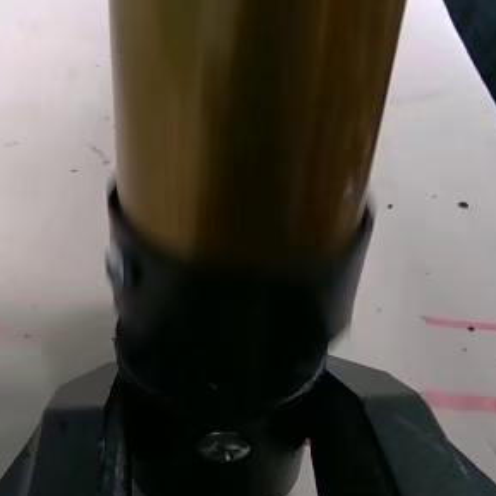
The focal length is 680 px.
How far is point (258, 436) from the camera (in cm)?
8.2
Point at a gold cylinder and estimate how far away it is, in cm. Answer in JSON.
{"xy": [248, 193], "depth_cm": 6.1}
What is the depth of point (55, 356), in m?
0.108
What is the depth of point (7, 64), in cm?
17.3
